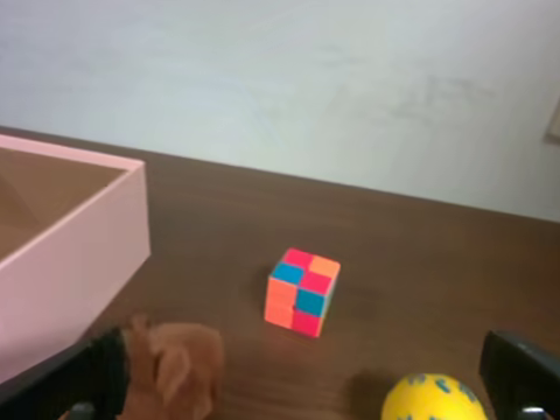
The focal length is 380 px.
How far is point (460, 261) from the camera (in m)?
0.474
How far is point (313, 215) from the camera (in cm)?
52.0
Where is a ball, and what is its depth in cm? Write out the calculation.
Location: (427, 397)
Edge pixels: (386, 396), (475, 396)
Apparent size = 475 - 386 = 89 px
True size: about 5.3 cm
Depth = focal length * true size / apparent size = 380 * 5.3 / 89 = 22.6 cm
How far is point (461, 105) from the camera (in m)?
0.546
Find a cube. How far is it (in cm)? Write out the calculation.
Location: (303, 275)
Edge pixels: (287, 328), (311, 254)
Apparent size = sqrt((311 - 287)^2 + (328 - 254)^2) = 78 px
True size: about 6.8 cm
Depth = focal length * true size / apparent size = 380 * 6.8 / 78 = 33.1 cm
